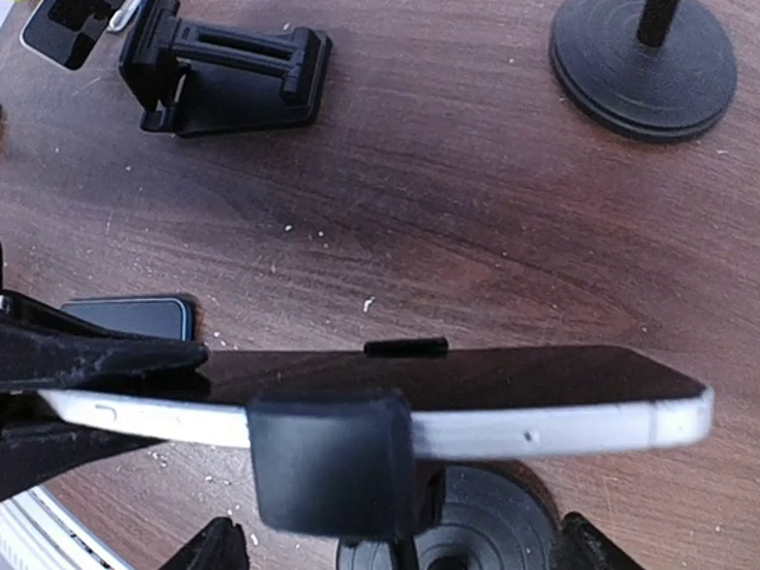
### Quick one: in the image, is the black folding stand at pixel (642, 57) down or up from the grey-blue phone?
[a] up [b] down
[a] up

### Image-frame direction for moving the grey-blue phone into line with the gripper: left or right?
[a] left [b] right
[b] right

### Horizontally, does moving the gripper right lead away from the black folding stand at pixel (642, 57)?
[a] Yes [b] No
[b] No

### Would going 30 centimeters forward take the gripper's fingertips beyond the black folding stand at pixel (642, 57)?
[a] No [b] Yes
[b] Yes

